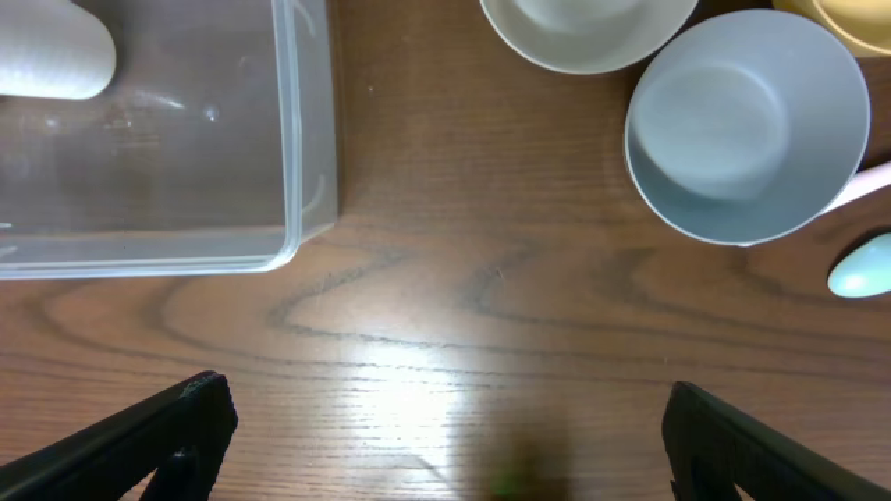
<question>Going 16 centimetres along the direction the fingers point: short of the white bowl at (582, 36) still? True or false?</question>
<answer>true</answer>
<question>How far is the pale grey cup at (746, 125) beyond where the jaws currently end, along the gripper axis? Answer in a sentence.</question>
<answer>Along where the gripper points, the separation between its tips and the pale grey cup at (746, 125) is 0.208 metres.</answer>
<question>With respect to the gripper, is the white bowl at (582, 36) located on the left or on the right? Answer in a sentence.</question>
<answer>The lateral correction needed for the white bowl at (582, 36) is to the right.</answer>
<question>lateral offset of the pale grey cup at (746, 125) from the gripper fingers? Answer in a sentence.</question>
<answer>The off-center distance of the pale grey cup at (746, 125) from the gripper centerline is 0.184 metres to the right.</answer>
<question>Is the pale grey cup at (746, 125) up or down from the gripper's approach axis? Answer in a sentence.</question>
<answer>In the gripper's frame, the vertical direction toward the pale grey cup at (746, 125) is up.</answer>
